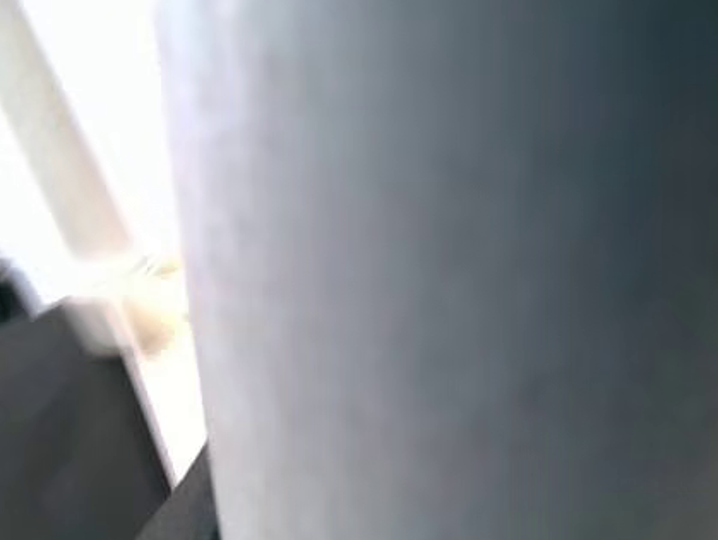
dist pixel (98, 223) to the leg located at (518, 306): 0.329 m
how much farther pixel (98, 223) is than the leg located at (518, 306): 0.299 m
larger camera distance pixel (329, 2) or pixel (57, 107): Pixel (57, 107)
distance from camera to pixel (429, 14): 0.038 m
